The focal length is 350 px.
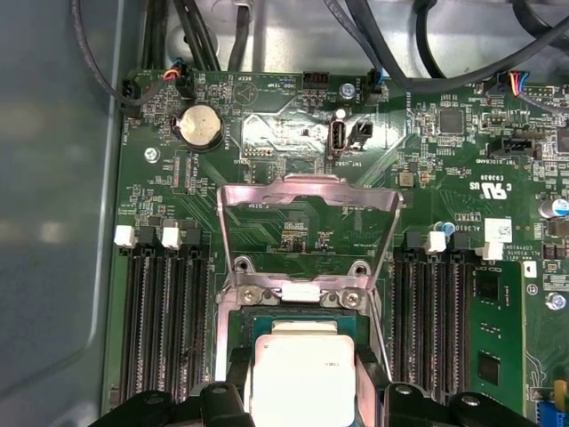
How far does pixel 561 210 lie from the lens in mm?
160

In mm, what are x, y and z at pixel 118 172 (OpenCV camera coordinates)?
(-80, -22, 171)

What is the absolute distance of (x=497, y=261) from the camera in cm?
14.6

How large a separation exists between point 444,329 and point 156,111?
171 millimetres

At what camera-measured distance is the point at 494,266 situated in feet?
0.48

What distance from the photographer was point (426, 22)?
0.612 ft

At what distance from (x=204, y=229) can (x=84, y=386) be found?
0.09 m

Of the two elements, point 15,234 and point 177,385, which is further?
point 177,385

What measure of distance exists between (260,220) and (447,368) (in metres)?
0.11

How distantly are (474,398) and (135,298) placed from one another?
0.14 meters

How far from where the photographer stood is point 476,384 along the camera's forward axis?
0.15m

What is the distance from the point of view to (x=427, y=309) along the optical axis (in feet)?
0.53

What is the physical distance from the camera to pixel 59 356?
13.4 cm

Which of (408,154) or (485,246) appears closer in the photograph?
(485,246)

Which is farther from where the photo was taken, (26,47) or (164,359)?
(164,359)

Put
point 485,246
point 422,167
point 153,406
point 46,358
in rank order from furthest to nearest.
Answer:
point 422,167
point 485,246
point 46,358
point 153,406

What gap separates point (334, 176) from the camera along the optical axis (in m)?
0.17

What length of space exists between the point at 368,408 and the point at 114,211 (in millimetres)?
139

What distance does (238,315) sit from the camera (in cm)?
16.2

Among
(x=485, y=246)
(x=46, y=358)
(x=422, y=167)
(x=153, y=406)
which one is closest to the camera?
(x=153, y=406)

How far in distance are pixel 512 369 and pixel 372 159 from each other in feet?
0.34

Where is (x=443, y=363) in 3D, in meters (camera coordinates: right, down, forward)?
(0.073, 0.066, 0.159)

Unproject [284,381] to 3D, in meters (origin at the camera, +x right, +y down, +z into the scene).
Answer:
(0.001, 0.067, 0.143)
